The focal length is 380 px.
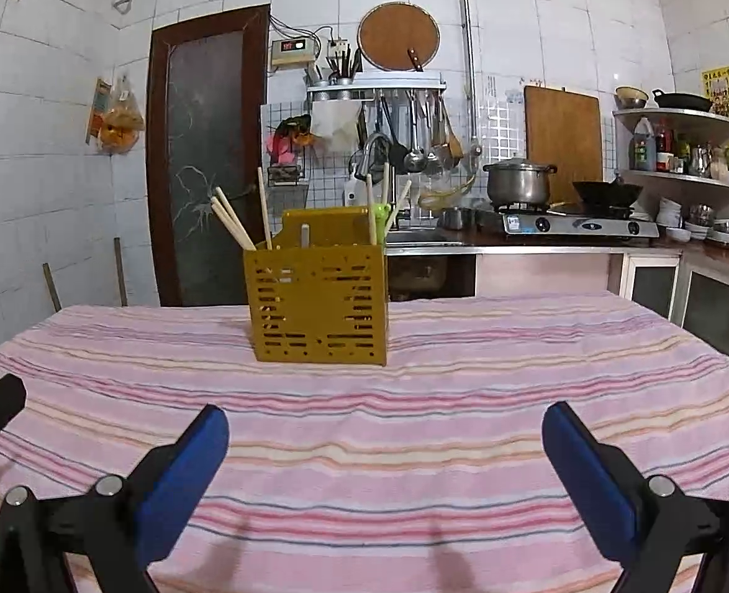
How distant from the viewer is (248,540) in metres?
0.185

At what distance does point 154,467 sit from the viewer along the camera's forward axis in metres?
0.074

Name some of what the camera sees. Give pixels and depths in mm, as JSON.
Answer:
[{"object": "worktop", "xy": [505, 383], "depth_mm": 344}, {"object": "yellow slotted utensil holder", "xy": [318, 308], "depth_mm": 406}, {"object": "striped tablecloth", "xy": [443, 414], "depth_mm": 307}, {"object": "pink striped cloth", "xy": [382, 476], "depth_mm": 242}]

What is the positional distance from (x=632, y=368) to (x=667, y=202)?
1.787 meters

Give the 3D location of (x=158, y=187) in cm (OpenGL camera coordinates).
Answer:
(-103.7, 54.0, -166.7)

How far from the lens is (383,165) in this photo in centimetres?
150.3

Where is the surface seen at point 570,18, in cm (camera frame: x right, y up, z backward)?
(104.6, 144.4, -137.7)

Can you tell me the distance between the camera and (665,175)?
1.313 metres

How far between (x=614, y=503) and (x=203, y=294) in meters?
1.978

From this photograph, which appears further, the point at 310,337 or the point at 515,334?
the point at 515,334

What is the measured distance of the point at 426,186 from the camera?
1605mm

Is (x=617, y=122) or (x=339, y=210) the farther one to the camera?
(x=617, y=122)

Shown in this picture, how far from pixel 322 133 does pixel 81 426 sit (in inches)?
54.84

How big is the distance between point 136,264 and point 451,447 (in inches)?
78.56

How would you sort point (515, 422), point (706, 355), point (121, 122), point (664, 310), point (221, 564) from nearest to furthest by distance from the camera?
point (221, 564)
point (515, 422)
point (706, 355)
point (664, 310)
point (121, 122)

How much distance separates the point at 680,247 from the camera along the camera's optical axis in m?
1.149

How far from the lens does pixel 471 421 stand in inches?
11.54

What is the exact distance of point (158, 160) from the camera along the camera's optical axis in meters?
1.629
